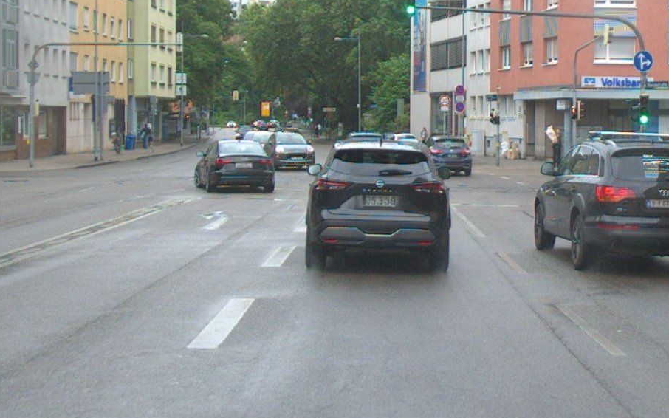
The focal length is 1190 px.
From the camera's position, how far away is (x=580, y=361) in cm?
898

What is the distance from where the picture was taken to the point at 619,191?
14.9 metres

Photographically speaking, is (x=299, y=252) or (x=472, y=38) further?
(x=472, y=38)

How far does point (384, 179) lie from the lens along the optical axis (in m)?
14.1

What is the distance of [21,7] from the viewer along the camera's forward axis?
197 feet

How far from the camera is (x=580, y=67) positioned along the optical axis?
196 feet

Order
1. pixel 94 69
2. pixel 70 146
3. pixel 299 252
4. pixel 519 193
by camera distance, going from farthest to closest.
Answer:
pixel 94 69, pixel 70 146, pixel 519 193, pixel 299 252

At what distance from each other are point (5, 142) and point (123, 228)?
41669mm

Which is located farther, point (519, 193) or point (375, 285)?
point (519, 193)

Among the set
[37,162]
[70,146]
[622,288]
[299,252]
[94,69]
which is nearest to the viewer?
[622,288]

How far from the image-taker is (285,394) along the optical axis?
25.0ft

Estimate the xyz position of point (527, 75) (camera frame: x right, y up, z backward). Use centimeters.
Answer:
(1060, 699, -6474)

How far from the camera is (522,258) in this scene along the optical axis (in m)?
17.3

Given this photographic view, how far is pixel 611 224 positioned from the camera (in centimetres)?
1472

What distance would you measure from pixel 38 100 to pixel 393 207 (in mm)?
46045

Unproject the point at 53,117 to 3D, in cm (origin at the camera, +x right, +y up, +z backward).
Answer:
(-1585, 499, -6990)

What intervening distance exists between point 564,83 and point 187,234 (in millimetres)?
42392

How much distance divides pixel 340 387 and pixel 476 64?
7046cm

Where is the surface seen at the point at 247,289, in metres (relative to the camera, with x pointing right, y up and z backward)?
(-0.92, -0.82, -13.04)

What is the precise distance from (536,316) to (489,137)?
62.7m

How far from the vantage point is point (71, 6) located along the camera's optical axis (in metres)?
72.3

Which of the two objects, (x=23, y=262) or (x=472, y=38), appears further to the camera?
(x=472, y=38)

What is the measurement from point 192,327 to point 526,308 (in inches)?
131
